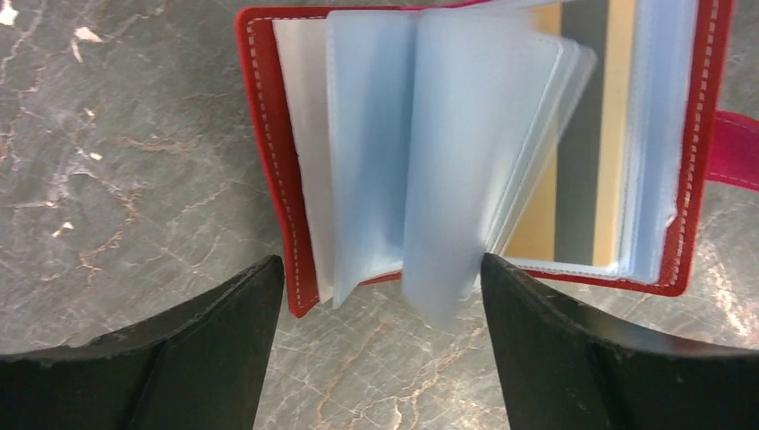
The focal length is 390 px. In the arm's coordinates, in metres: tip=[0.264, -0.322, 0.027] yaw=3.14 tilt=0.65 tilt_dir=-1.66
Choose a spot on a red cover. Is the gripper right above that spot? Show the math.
Red cover: pixel (257, 44)
Going straight down, the gripper lands at: (380, 264)
Offset right in the image ≈ -0.035 m
Offset up in the image ≈ 0.075 m
Image right, in the arm's axes = (cos(yaw), sin(yaw)) = (cos(3.14), sin(3.14)) = (-1.000, 0.002)
Image up, in the arm's axes = (-sin(yaw), cos(yaw)) = (-0.002, -1.000)
Move = offset right · image right + offset up · image up = -0.035 · (-1.000, 0.002) + 0.075 · (-0.002, -1.000) = (0.035, -0.075) m
New position = tip + move = (0.264, -0.322) + (0.035, -0.075) = (0.299, -0.397) m
Length of the move = √(0.035² + (-0.075)²) = 0.083 m
Lined up (within 0.02 m)? 0.083 ≥ 0.02, so no
